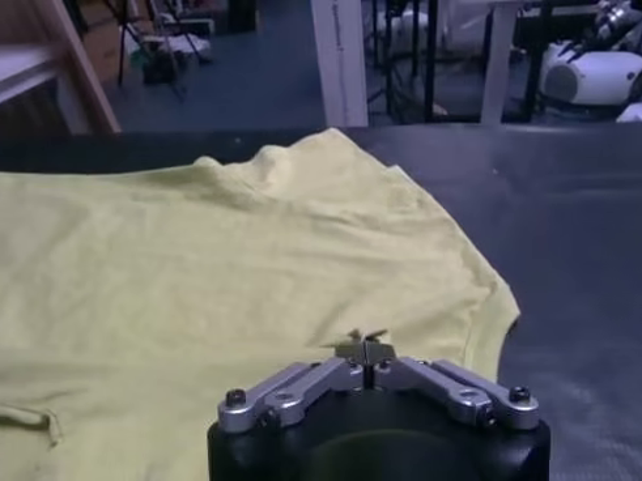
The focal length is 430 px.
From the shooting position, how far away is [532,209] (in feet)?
1.137

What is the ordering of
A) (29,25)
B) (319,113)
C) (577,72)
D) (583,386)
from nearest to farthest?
(583,386)
(29,25)
(577,72)
(319,113)

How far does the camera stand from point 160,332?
283 mm

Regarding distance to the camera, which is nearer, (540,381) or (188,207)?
(540,381)

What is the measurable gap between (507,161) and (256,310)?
283 millimetres

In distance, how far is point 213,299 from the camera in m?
0.302

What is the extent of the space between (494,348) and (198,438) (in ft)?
0.559

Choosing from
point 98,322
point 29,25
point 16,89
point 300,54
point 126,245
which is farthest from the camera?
point 300,54

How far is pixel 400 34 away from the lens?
3.315m

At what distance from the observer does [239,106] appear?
299.3cm

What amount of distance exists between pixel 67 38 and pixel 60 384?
1.084m

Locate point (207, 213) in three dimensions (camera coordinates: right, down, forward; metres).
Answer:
(-0.101, -0.024, 0.390)

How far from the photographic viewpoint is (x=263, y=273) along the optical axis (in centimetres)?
31.9

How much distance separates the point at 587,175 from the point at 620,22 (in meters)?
1.774

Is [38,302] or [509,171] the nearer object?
[38,302]

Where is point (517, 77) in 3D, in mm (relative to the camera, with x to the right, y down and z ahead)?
(1317, -1091, 2828)

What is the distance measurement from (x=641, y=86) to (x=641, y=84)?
2.5 cm

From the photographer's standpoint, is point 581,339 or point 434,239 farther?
point 434,239

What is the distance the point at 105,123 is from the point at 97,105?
0.049 meters

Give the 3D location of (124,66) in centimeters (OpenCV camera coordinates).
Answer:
(-178.6, -159.1, 402.5)

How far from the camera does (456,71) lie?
9.907ft

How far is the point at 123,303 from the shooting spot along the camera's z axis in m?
0.309

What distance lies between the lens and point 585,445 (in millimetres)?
198
